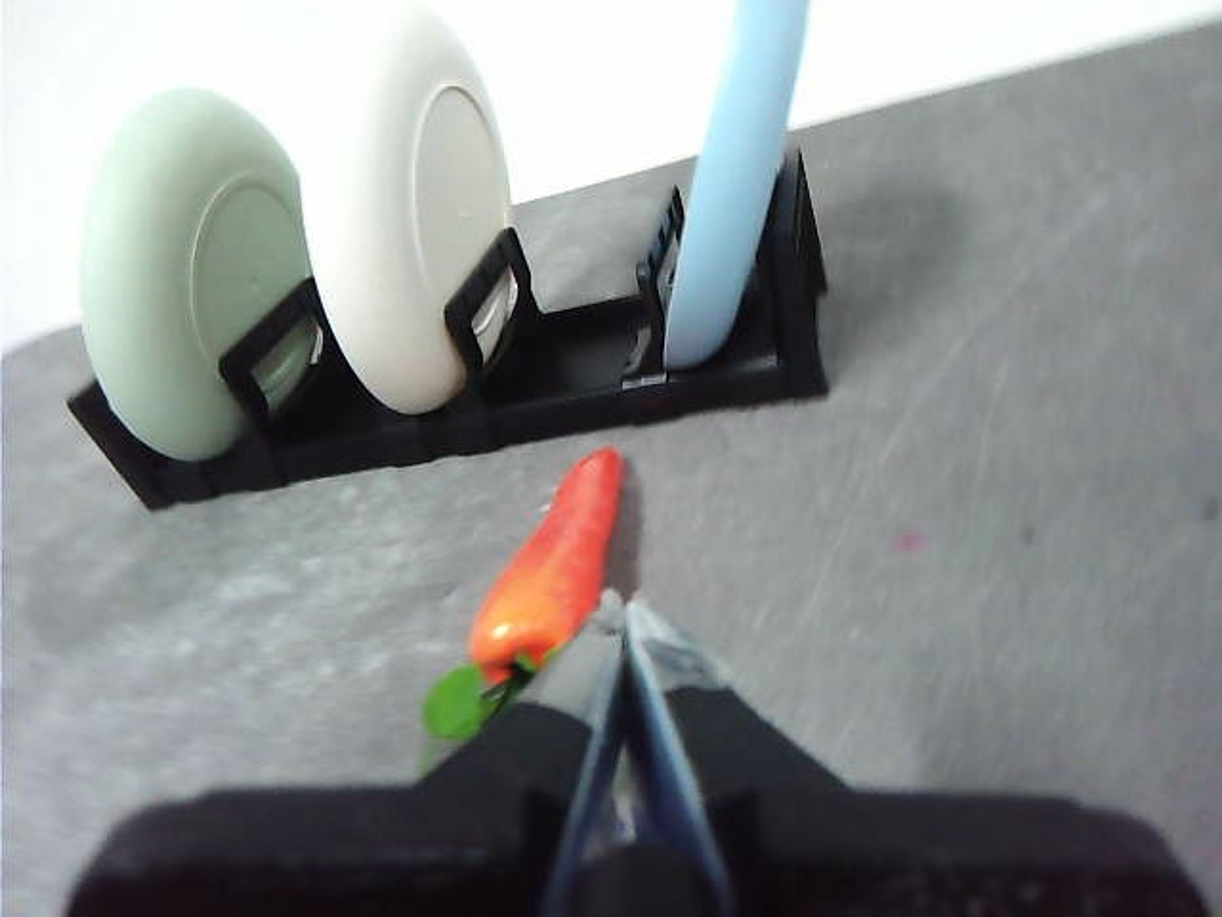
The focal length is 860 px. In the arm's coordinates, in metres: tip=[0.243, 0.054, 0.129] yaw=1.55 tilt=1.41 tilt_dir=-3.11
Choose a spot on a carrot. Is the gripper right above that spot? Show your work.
Carrot: at (550, 566)
Spot straight below the gripper: below the image
Error right in the image ~ -0.055 m
Error up in the image ~ 0.138 m
Image right, in the arm's axes = (cos(yaw), sin(yaw)) = (cos(1.55), sin(1.55)) = (0.021, 1.000)
Image up, in the arm's axes = (-sin(yaw), cos(yaw)) = (-1.000, 0.021)
Move = error right * image right + error up * image up = -0.055 * (0.021, 1.000) + 0.138 * (-1.000, 0.021) = (-0.139, -0.052) m
Target = tip + move = (0.243, 0.054) + (-0.139, -0.052) = (0.104, 0.002) m
Length of the move = sqrt((-0.139)**2 + (-0.052)**2) = 0.148 m
Lined up (within 0.02 m)? 0.148 >= 0.02, so no
